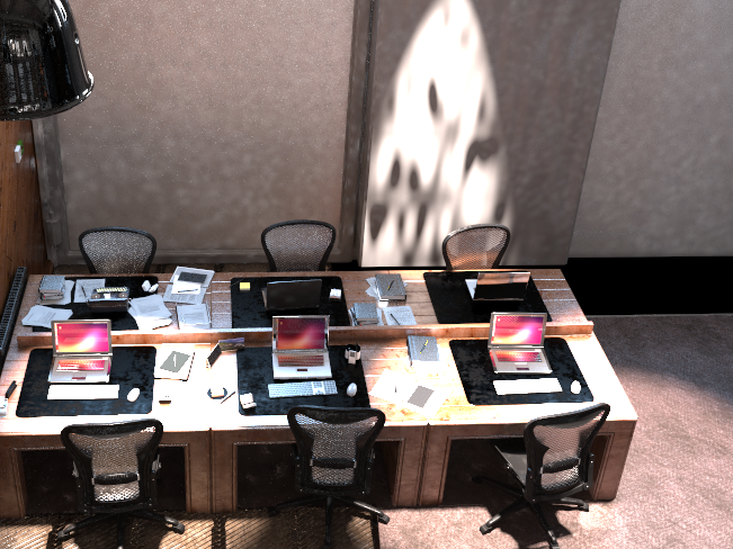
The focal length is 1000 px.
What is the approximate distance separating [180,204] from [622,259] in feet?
13.7

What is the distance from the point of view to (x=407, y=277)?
25.4ft

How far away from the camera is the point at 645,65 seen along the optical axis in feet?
28.1

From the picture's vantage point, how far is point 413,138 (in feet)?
27.2

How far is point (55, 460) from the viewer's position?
6861 mm

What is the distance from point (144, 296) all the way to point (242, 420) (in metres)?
1.51

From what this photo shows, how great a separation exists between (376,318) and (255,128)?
223cm

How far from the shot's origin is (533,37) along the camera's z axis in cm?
792

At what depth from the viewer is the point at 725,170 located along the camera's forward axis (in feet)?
30.4

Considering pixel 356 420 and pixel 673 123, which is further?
pixel 673 123

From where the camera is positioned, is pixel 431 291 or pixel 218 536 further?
pixel 431 291

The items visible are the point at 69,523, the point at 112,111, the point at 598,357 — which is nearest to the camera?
the point at 69,523

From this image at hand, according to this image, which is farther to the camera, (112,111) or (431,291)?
(112,111)

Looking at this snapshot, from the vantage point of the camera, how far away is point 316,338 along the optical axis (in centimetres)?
679

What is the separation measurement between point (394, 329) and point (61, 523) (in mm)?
2567

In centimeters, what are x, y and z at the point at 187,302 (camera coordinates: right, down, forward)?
(-131, 20, 726)

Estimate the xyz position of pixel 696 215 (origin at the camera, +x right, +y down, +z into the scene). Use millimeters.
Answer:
(3065, -556, 9494)

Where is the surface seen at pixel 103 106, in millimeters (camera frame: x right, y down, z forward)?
(-2184, -1394, 8112)

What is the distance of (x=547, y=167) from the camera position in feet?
28.3

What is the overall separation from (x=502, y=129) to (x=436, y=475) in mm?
3109

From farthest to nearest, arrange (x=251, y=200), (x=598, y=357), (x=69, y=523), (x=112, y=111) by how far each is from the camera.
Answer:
(x=251, y=200), (x=112, y=111), (x=598, y=357), (x=69, y=523)

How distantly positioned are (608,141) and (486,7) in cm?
191

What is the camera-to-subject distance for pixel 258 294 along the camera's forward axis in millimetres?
7408
